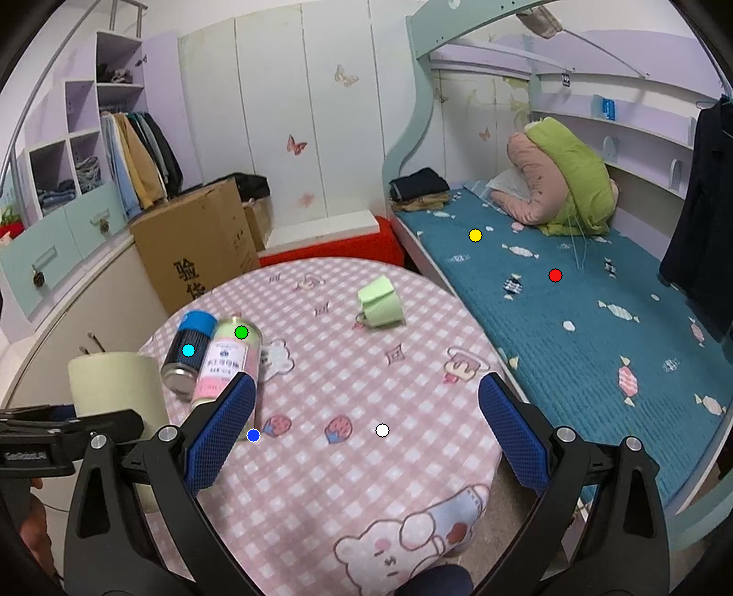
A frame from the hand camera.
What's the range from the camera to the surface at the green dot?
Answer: ~29.5 centimetres
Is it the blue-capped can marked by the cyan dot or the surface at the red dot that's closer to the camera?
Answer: The blue-capped can marked by the cyan dot
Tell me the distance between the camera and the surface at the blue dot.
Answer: ~25.1 centimetres
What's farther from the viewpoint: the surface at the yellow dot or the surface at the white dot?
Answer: The surface at the yellow dot
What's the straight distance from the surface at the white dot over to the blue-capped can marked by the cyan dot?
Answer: ~23.6 centimetres
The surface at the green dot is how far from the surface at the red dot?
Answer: ~101.9 centimetres
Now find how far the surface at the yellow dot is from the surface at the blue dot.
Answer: ~118.9 centimetres
